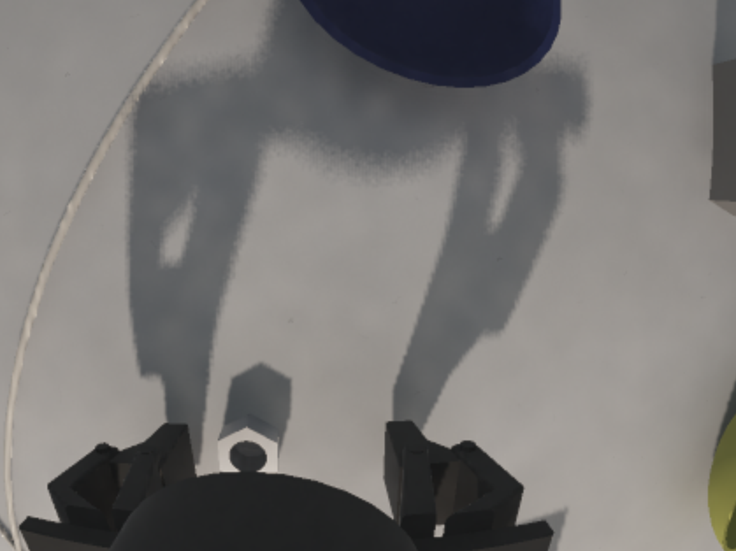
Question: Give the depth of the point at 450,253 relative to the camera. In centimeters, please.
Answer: Roughly 13.2 centimeters.

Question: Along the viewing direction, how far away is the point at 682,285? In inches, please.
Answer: Roughly 6.0 inches.

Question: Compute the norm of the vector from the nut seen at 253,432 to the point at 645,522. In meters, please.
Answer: Roughly 0.223 meters.

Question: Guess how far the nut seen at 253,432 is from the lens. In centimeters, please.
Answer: Roughly 11.9 centimeters.

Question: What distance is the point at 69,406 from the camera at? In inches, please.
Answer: Roughly 4.6 inches.

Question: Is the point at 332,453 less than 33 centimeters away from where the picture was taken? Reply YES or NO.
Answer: YES.

